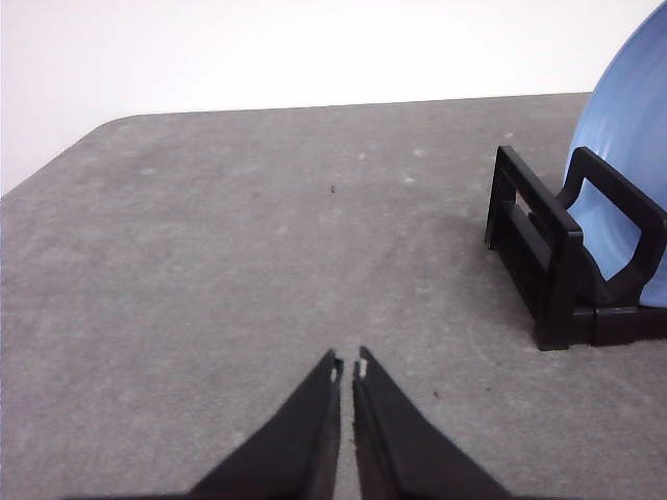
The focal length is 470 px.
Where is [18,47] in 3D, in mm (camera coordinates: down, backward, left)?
(-288, -673, 469)

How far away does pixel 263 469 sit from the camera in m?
0.07

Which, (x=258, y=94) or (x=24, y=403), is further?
(x=258, y=94)

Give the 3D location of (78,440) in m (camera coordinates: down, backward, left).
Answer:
(0.099, -0.246, 0.139)

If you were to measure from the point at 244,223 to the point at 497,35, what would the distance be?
18.25 inches

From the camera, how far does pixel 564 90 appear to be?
0.69m

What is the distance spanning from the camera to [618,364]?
0.875 ft

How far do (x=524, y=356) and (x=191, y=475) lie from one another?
18.9cm

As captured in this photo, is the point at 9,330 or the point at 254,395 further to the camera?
the point at 9,330

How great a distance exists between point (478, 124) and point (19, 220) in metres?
0.52

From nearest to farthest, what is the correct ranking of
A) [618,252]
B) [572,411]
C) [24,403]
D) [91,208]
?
1. [572,411]
2. [24,403]
3. [618,252]
4. [91,208]

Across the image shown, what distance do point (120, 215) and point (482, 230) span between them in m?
0.34

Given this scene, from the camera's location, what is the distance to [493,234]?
36.4 centimetres

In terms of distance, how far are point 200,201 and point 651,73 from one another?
0.39 m

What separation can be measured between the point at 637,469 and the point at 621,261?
14.2cm

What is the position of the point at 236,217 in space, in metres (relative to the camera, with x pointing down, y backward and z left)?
(-0.030, -0.439, 0.103)

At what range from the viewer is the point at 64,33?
667 millimetres

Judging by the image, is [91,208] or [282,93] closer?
[91,208]

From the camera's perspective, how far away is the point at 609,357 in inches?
10.67

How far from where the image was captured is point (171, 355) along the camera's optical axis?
11.56 inches

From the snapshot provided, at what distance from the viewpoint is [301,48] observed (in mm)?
674

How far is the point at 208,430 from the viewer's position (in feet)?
0.81

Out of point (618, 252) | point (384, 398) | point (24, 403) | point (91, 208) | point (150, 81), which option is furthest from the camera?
point (150, 81)
